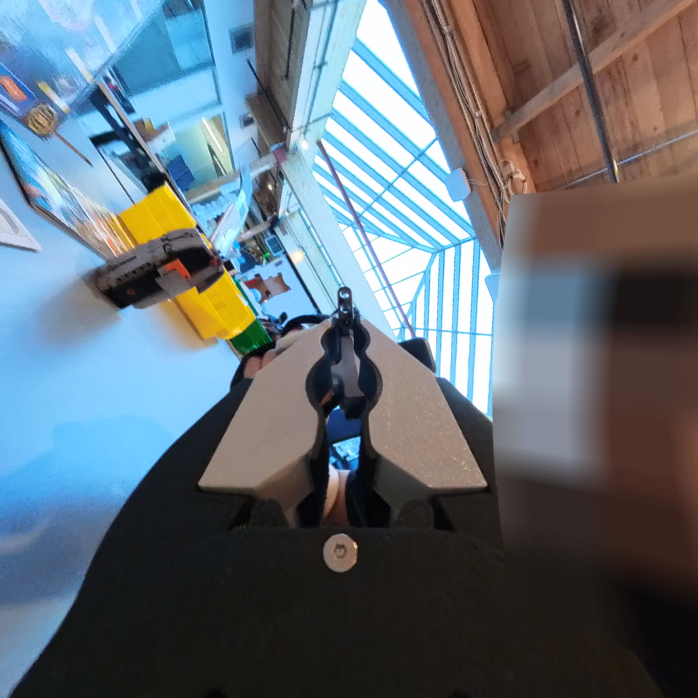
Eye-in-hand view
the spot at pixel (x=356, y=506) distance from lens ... 28.3 cm
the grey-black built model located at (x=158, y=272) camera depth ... 31.1 cm
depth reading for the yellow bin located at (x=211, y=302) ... 57.1 cm
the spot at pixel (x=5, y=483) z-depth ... 12.2 cm
